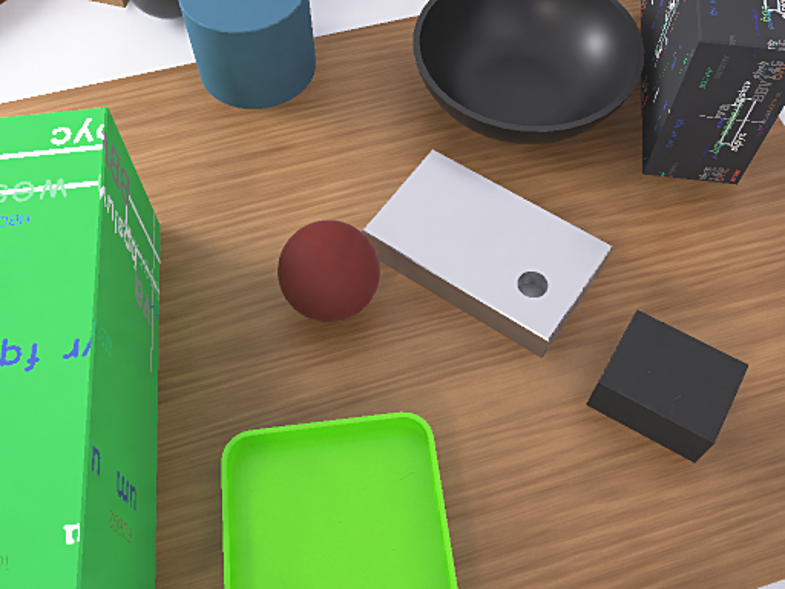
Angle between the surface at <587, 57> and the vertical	47 deg
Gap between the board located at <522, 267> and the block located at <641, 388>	0.02 m
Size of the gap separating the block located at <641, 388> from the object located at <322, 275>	0.09 m
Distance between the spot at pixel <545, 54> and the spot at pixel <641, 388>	0.18 m
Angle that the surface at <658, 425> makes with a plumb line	0 deg
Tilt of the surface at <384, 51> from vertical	90 deg
